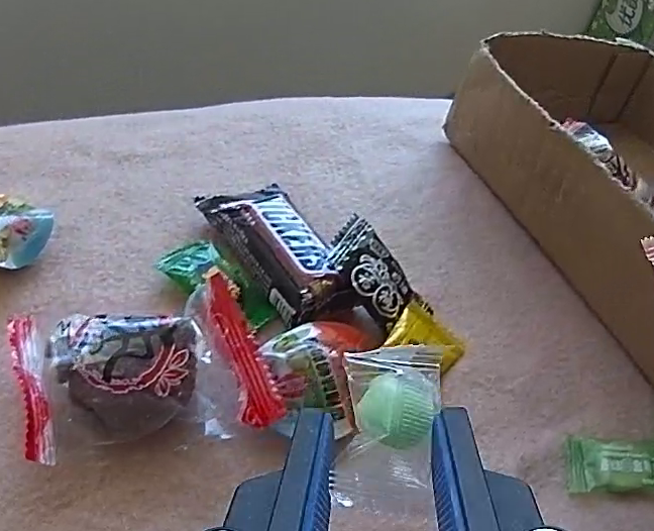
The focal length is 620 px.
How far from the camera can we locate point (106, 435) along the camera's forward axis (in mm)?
179

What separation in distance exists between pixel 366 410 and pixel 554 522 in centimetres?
11.0

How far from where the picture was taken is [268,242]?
9.23 inches

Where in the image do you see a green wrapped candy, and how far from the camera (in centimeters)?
[625, 465], 20.2 centimeters

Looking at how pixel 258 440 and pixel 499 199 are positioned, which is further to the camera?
pixel 499 199

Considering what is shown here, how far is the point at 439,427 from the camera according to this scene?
11.2 centimetres

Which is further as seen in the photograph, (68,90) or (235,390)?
(68,90)

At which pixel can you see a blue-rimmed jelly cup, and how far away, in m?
(2,230), 0.213 m

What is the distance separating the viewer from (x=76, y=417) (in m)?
0.175

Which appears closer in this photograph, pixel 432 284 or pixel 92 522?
pixel 92 522

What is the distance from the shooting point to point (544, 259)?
282 mm

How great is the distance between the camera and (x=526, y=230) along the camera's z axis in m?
0.294

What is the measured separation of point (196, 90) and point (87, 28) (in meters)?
0.166

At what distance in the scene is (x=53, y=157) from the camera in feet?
0.881

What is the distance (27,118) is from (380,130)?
52.7cm

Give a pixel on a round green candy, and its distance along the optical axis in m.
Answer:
(393, 409), 0.122 m

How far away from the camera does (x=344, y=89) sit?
829mm

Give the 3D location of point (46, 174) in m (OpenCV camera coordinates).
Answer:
(-0.128, -0.041, 0.261)

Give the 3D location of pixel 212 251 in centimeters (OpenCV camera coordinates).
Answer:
(-4.5, -0.5, 23.9)

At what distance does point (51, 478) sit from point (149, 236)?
0.109 metres
